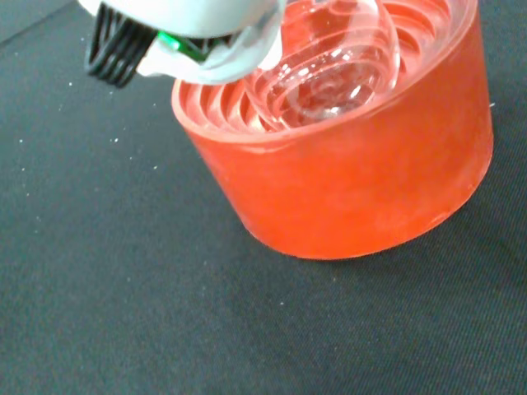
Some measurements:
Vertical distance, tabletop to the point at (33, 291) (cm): 0.0
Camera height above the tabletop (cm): 12.4
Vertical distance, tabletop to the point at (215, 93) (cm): 4.0
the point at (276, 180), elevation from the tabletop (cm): 3.7
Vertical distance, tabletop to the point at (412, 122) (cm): 4.1
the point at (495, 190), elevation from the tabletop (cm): 0.0
